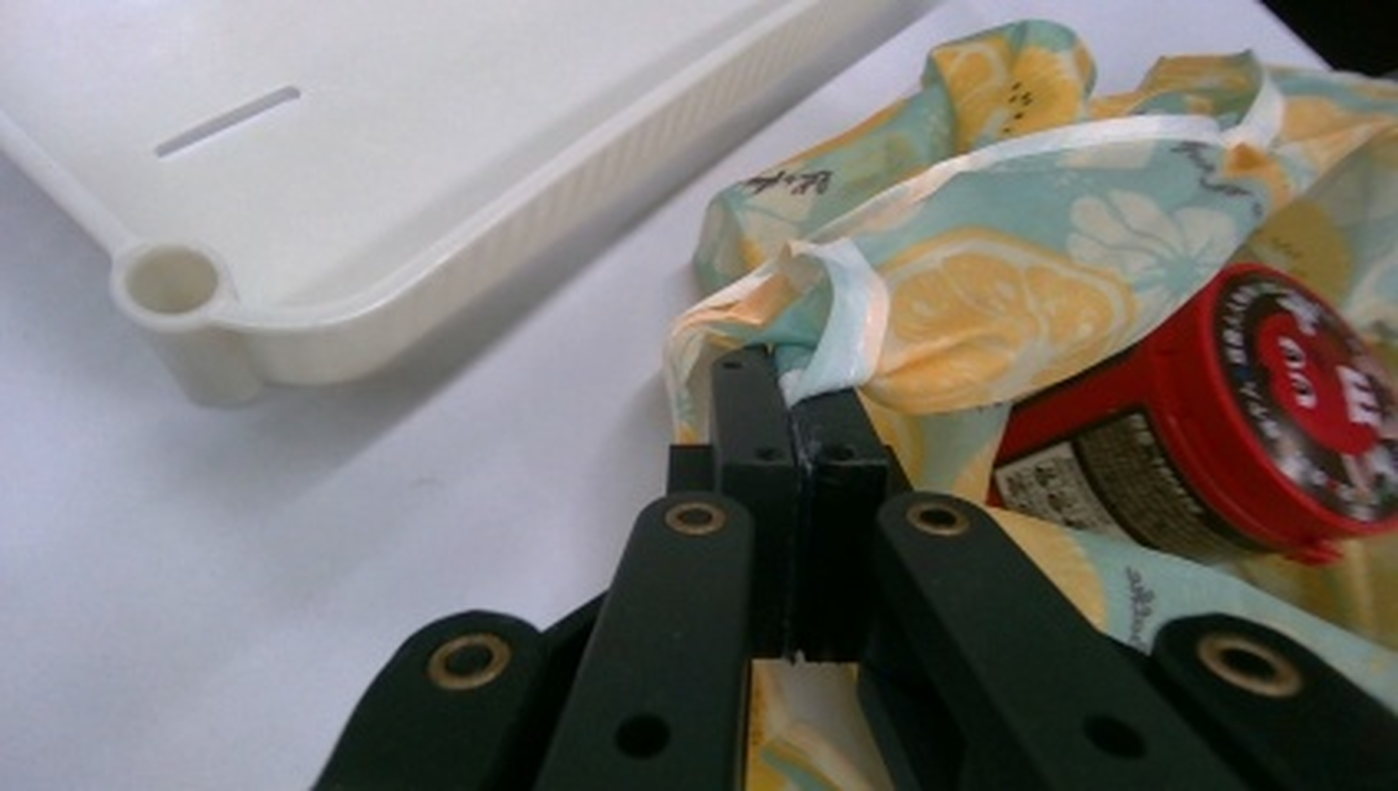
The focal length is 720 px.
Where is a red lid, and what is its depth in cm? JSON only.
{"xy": [1274, 403], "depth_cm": 14.6}
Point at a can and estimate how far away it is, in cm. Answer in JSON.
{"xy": [1211, 449], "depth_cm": 14.8}
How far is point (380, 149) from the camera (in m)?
0.180
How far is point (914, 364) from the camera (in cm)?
12.2
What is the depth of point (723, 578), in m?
0.067
